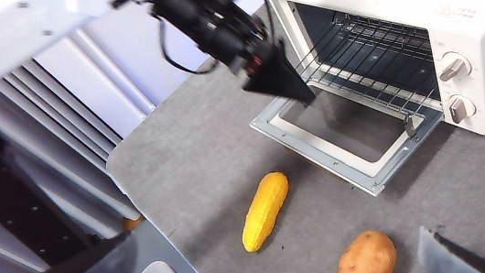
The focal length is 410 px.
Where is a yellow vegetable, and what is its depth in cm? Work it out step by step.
Location: (272, 190)
Opposite edges: (247, 251), (280, 172)
Apparent span = sqrt((280 - 247)^2 + (251 - 172)^2) = 86 px
Real span: about 13.4 cm
Distance = focal length * real span / apparent span = 410 * 13.4 / 86 = 63.9 cm
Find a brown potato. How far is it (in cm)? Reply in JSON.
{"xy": [367, 262], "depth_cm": 50.1}
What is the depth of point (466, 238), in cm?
52.2
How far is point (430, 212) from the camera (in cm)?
56.2
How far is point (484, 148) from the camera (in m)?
0.581
